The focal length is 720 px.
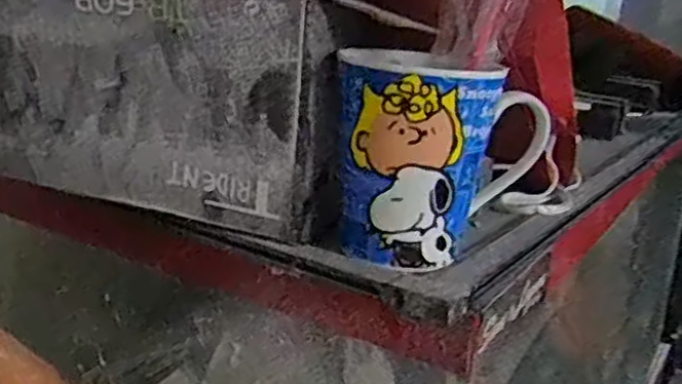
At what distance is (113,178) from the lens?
433mm

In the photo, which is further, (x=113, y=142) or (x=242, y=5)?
(x=113, y=142)

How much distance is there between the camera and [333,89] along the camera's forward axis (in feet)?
1.185

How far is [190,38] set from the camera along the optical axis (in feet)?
1.268

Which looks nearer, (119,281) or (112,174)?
(112,174)

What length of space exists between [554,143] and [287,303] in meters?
0.238

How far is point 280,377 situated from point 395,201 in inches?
5.93

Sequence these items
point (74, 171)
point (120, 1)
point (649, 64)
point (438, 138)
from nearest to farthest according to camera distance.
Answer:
1. point (438, 138)
2. point (120, 1)
3. point (74, 171)
4. point (649, 64)

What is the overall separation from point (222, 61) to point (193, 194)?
79 mm

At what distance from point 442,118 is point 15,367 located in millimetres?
212

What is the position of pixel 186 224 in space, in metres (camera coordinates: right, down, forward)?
(-0.090, 0.019, 0.420)

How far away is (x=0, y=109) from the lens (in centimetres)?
45.0

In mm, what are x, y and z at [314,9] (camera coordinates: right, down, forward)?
(-13, -90, 358)

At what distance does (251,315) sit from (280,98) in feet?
0.476

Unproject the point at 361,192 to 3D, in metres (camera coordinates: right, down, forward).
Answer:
(0.010, 0.000, 0.368)

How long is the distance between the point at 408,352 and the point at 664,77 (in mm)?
797

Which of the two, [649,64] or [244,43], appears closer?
[244,43]

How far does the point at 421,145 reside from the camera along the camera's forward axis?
0.350 meters

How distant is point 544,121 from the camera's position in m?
0.393

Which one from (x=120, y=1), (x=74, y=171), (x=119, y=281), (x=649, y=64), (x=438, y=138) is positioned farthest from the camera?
(x=649, y=64)

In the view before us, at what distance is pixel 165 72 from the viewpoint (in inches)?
15.71

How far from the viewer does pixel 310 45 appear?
1.191 feet

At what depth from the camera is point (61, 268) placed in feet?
1.793
